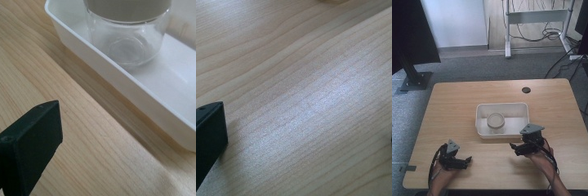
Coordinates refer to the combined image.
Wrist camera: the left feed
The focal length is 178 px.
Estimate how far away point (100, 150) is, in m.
0.157
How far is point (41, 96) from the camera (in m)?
0.187
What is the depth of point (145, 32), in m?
0.155
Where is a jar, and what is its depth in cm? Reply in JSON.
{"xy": [127, 40], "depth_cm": 15.8}
